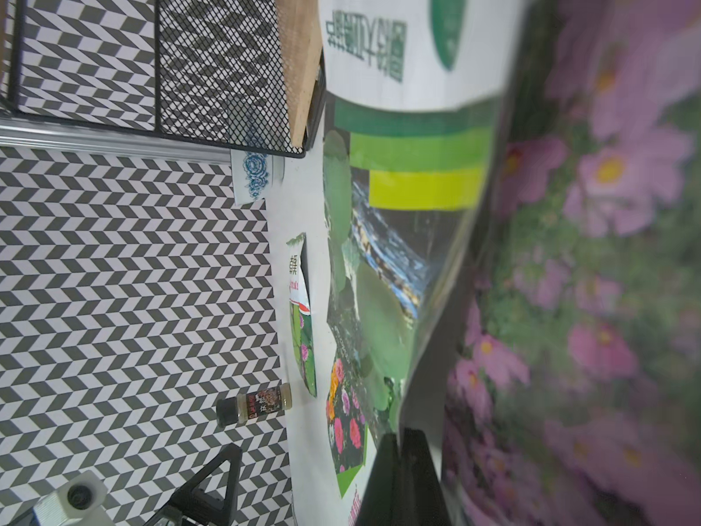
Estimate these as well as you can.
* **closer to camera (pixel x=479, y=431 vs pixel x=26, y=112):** pixel x=479, y=431
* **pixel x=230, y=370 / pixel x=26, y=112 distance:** 21.0 inches
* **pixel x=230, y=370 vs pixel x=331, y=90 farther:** pixel x=230, y=370
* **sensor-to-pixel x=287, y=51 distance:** 8.8 inches
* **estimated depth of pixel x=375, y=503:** 2.4 inches
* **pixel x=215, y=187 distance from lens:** 27.8 inches
